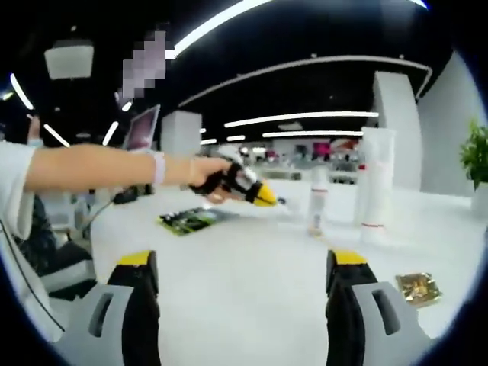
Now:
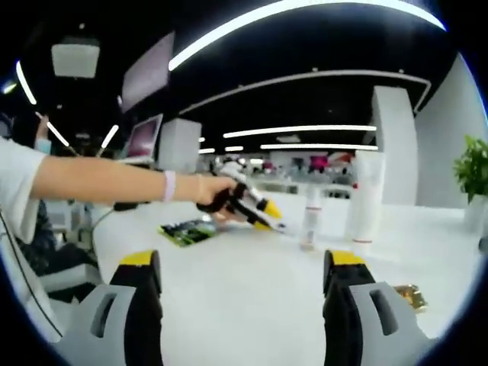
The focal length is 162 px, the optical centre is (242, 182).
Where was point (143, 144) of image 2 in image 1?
[142, 136]
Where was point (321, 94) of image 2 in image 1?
[321, 80]
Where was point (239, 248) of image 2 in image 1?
[240, 235]
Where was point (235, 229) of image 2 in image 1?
[237, 217]
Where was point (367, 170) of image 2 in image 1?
[376, 149]
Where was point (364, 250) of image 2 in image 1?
[375, 234]
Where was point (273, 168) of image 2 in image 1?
[276, 156]
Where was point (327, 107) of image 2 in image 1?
[328, 94]
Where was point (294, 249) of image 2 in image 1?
[299, 235]
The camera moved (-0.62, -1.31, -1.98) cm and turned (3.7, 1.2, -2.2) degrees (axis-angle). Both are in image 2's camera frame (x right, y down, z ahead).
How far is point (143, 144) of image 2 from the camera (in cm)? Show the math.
In image 1: (142, 136)
Lens distortion: too large to triangulate
Depth ≈ 73.9 cm
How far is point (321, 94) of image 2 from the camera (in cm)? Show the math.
In image 1: (321, 80)
Lens distortion: too large to triangulate
Depth ≈ 275.9 cm
